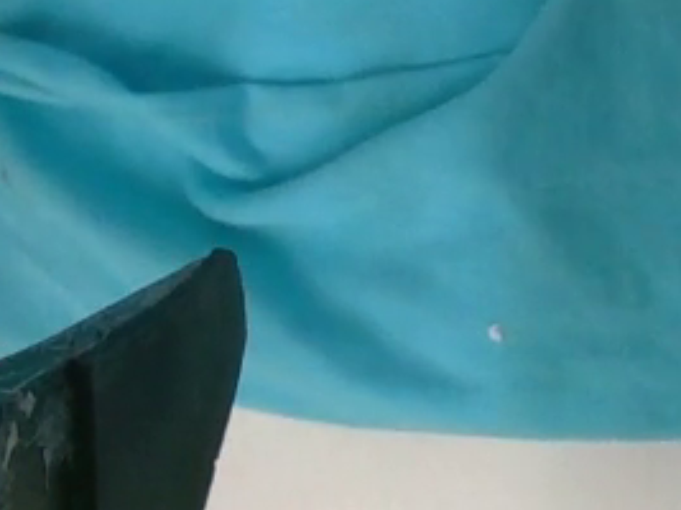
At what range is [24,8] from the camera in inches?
10.89

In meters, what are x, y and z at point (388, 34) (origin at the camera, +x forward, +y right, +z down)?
(0.214, 0.009, -0.043)

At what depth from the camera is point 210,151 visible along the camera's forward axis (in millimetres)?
252

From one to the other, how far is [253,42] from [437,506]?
0.111 metres

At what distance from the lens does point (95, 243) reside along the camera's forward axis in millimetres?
286

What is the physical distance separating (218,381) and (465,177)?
80 millimetres

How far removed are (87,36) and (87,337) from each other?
0.161 metres

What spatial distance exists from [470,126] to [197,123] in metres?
0.070

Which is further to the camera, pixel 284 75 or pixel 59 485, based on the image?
pixel 284 75

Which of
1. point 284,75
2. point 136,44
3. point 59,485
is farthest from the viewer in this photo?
point 136,44

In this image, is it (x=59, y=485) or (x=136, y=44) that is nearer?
(x=59, y=485)

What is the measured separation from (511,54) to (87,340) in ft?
0.343

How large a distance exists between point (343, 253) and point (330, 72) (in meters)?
0.038

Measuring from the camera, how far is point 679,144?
7.20 inches

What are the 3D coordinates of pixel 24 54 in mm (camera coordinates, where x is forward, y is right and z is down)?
(278, -72, -48)

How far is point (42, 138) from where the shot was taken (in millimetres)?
285

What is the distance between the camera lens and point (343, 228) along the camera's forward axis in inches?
9.28

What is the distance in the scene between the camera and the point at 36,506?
104 millimetres

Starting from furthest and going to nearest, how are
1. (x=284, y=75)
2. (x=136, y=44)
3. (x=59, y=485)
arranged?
(x=136, y=44)
(x=284, y=75)
(x=59, y=485)

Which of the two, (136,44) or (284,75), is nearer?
(284,75)

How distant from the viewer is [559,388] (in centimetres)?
22.0

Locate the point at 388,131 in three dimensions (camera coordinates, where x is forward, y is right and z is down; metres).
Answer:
(0.220, 0.010, -0.024)

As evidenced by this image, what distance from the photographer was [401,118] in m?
0.219
